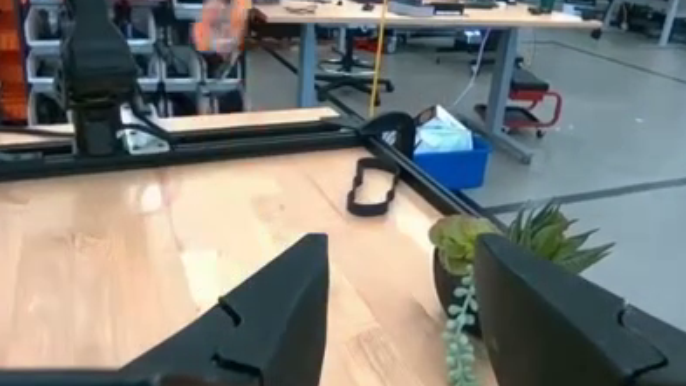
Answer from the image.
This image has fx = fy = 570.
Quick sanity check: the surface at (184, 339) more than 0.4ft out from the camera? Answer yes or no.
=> No.
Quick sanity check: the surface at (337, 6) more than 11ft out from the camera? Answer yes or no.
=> No.
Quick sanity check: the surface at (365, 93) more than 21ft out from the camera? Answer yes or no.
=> No.
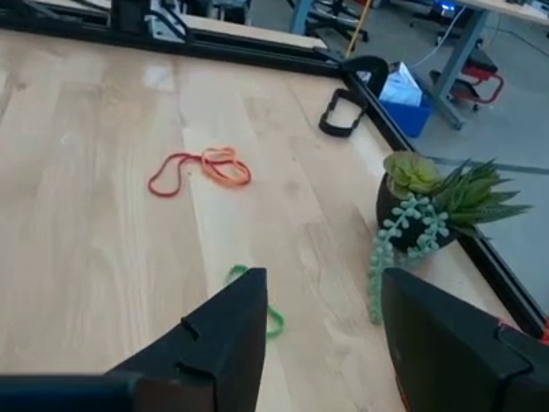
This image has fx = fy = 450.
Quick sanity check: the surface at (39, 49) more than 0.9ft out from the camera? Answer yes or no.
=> Yes.
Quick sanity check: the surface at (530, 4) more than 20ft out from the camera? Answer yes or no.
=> No.
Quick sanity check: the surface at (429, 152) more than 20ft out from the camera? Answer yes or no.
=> No.
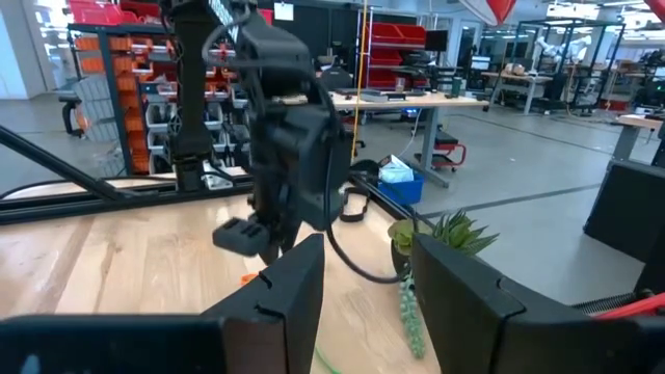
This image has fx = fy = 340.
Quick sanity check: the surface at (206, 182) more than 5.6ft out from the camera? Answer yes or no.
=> No.
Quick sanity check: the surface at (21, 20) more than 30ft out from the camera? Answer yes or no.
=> No.
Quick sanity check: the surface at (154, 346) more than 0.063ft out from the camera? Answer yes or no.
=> Yes.
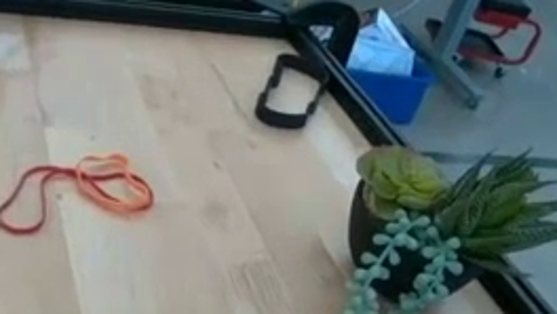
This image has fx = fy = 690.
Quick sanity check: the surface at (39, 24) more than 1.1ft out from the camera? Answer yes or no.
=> Yes.
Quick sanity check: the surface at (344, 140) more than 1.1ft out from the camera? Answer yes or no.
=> Yes.
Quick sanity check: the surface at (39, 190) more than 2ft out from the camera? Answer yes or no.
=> No.
